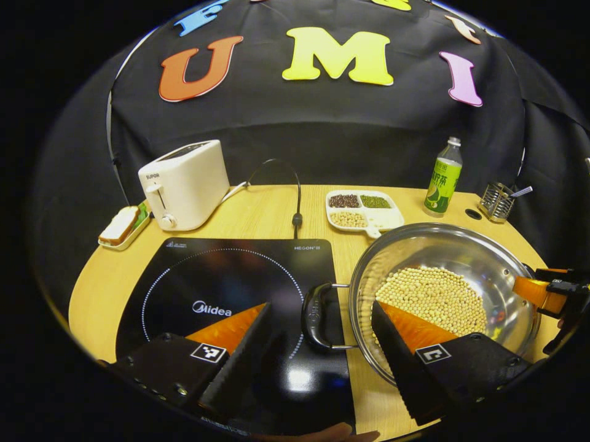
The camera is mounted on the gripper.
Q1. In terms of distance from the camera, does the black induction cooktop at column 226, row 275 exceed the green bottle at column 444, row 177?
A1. No.

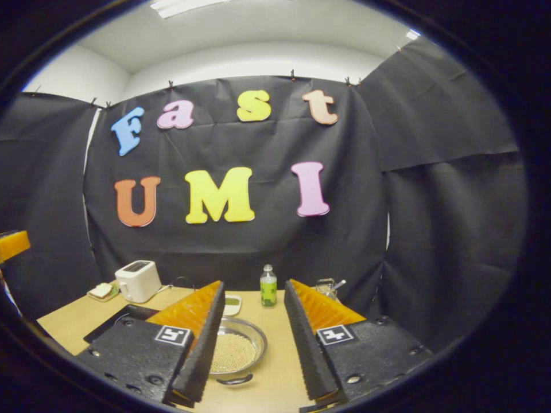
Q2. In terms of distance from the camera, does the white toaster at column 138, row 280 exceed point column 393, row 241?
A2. No.

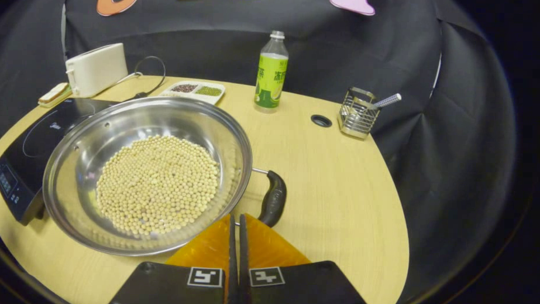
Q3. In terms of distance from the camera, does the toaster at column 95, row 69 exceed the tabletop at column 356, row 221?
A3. Yes.

